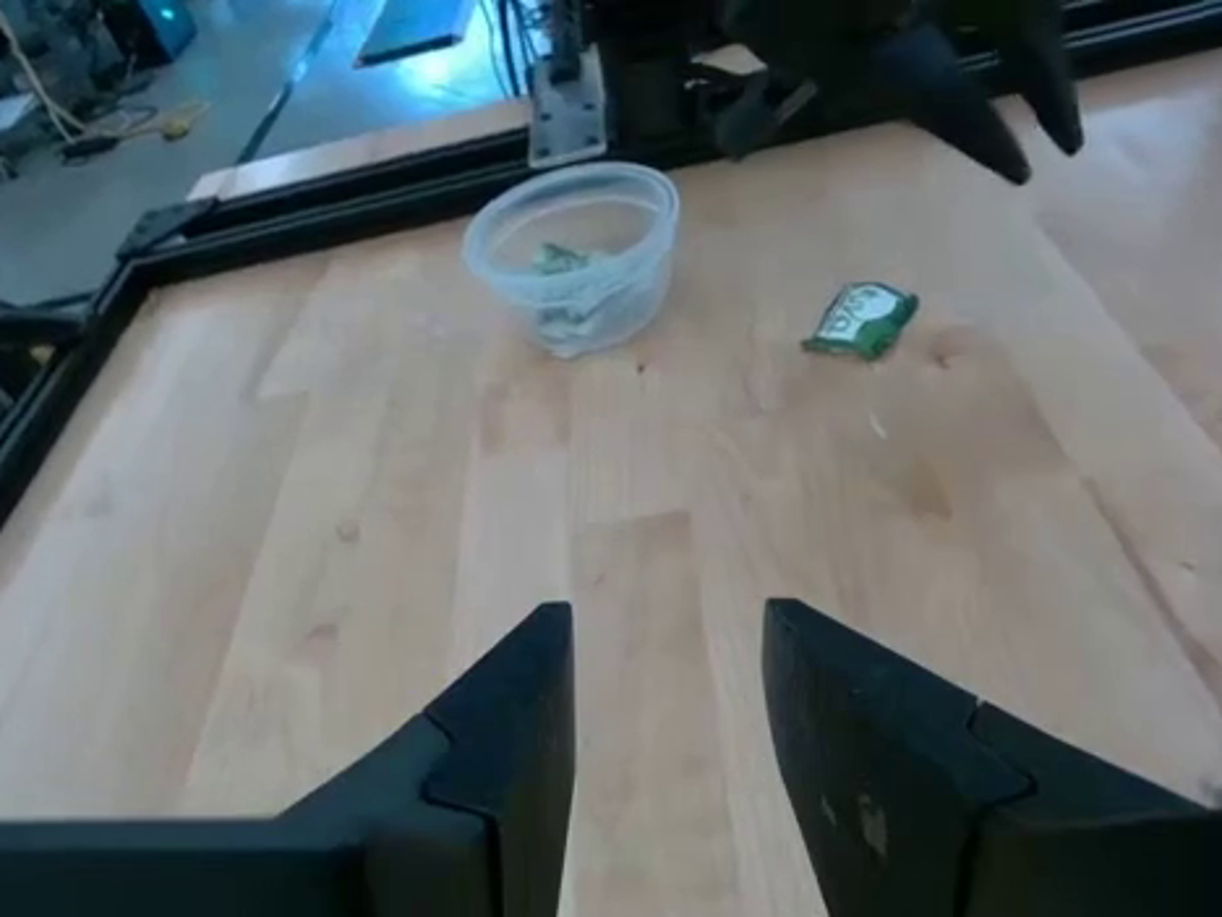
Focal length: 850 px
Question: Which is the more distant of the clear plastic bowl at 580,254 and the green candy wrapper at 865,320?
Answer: the clear plastic bowl

